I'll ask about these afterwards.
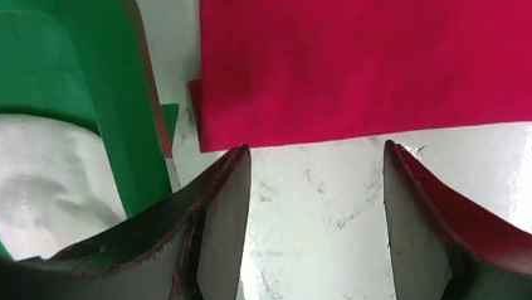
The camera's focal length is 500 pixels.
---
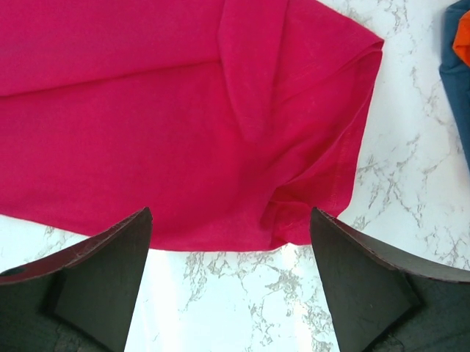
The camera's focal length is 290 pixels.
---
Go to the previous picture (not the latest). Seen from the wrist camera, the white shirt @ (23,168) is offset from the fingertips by 0.098 metres left.
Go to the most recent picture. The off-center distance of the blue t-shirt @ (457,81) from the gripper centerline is 0.229 metres right.
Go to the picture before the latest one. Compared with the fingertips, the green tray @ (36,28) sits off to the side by 0.084 metres left.
